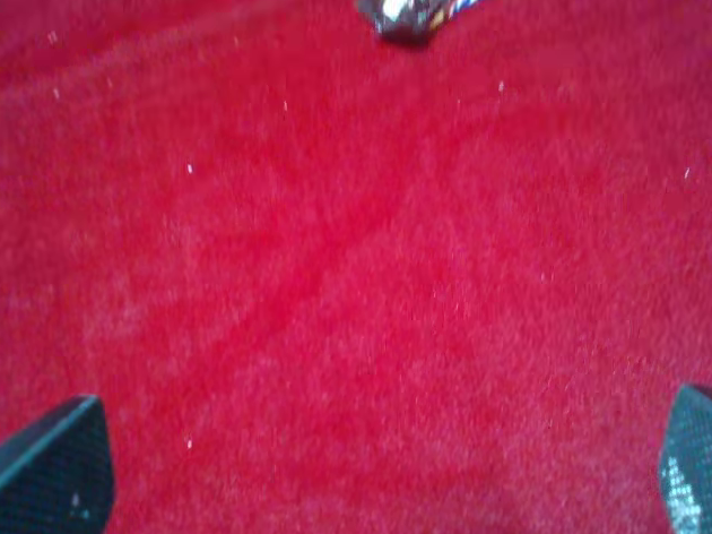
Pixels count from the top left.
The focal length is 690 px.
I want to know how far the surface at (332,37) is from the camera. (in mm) 361 mm
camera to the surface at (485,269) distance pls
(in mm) 333 mm
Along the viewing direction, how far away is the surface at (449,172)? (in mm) 343 mm
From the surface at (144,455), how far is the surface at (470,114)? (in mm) 229 mm
